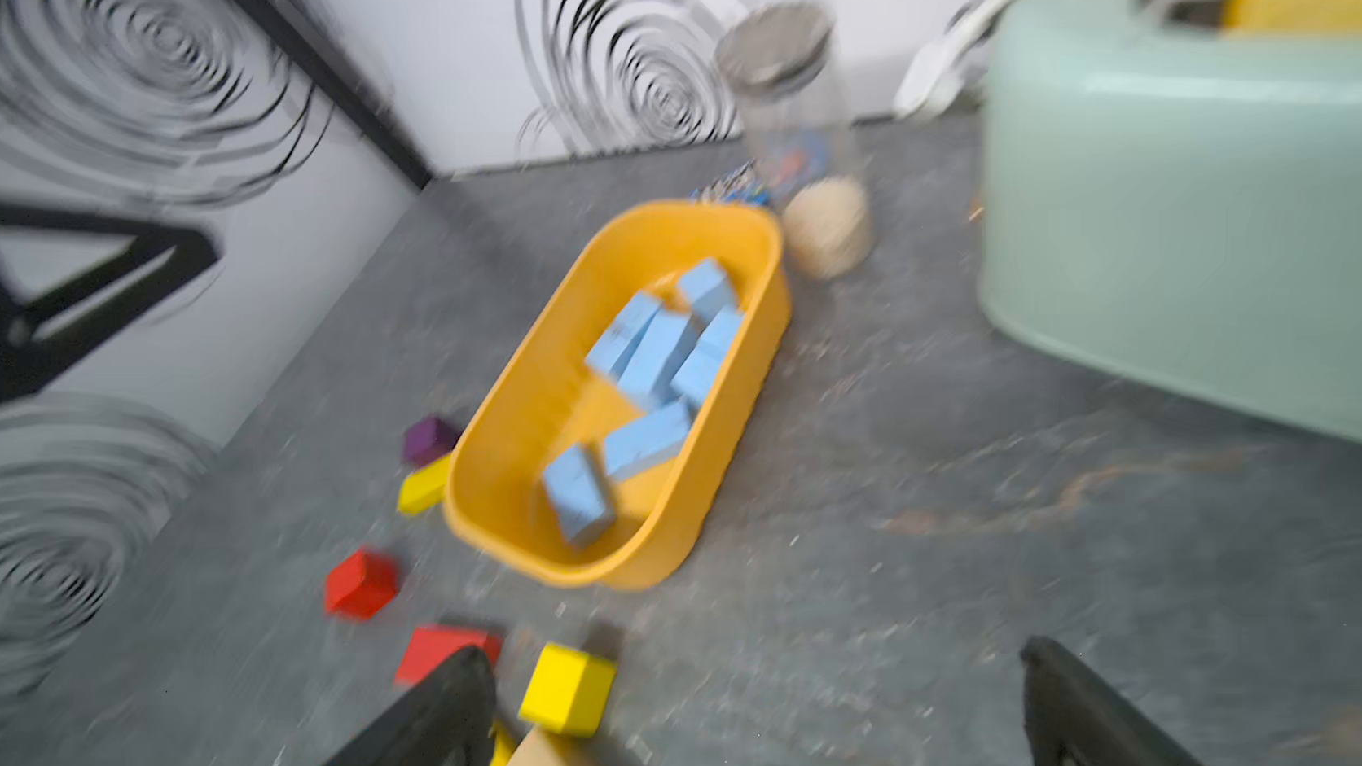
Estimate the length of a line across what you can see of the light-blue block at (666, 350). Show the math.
Physical size ≈ 6.7 cm
Endpoints: (637, 405), (685, 315)
Apparent size = √((685 − 637)² + (405 − 315)²) = 102 px
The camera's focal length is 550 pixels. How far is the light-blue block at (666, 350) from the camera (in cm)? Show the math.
Depth = focal length × physical size / apparent size = 550 × 6.7 / 102 = 36.1 cm
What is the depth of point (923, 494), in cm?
29.4
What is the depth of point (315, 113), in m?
0.68
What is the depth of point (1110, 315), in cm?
25.4
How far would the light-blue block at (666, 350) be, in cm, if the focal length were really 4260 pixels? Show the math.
Depth = focal length × physical size / apparent size = 4260 × 6.7 / 102 = 279.8 cm
